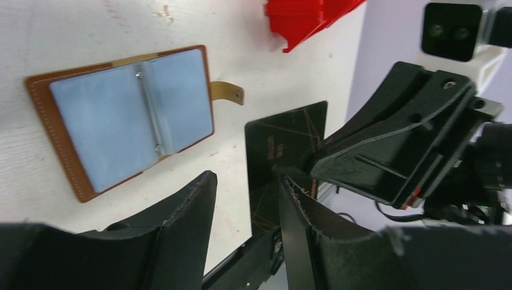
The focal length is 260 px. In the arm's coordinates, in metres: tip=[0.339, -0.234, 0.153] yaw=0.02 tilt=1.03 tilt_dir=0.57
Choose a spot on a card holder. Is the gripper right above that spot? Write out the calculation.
Card holder: pixel (123, 109)
Spot straight below the gripper: (118, 129)
Offset right in the image ≈ 0.009 m
Offset up in the image ≈ 0.017 m
Image right, in the arm's axes = (cos(yaw), sin(yaw)) = (cos(0.02), sin(0.02)) = (1.000, 0.020)
Image up, in the arm's axes = (-sin(yaw), cos(yaw)) = (-0.020, 1.000)
Move = offset right × image right + offset up × image up = 0.009 × (1.000, 0.020) + 0.017 × (-0.020, 1.000) = (0.009, 0.017) m
Goal = tip + move = (0.339, -0.234) + (0.009, 0.017) = (0.348, -0.217) m
Distance to move = √(0.009² + 0.017²) = 0.019 m
Lined up (within 0.02 m)? 0.019 < 0.02, so yes
